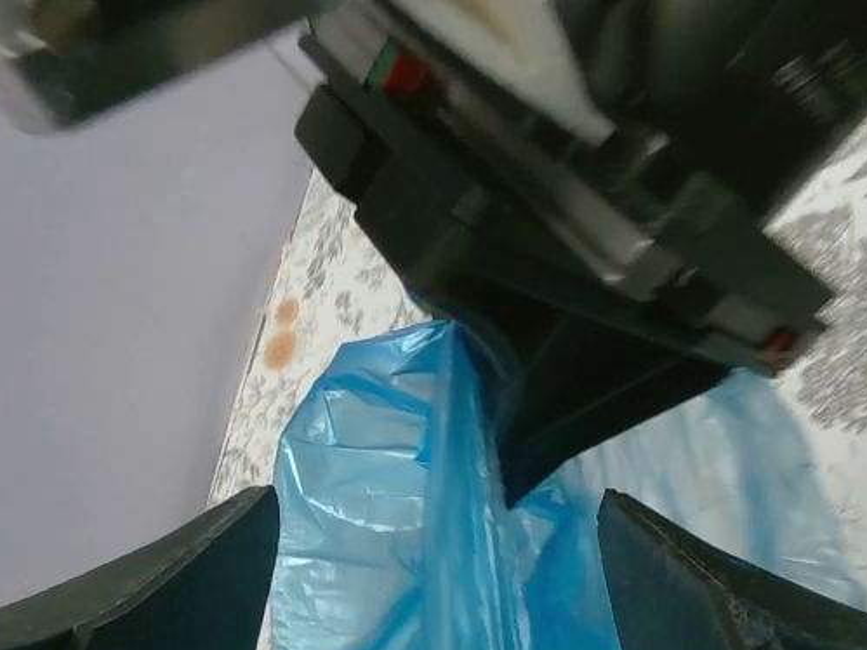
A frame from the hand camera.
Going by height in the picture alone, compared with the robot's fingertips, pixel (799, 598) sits lower.
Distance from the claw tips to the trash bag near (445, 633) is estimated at 0.03 meters.
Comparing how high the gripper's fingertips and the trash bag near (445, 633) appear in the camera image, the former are higher.
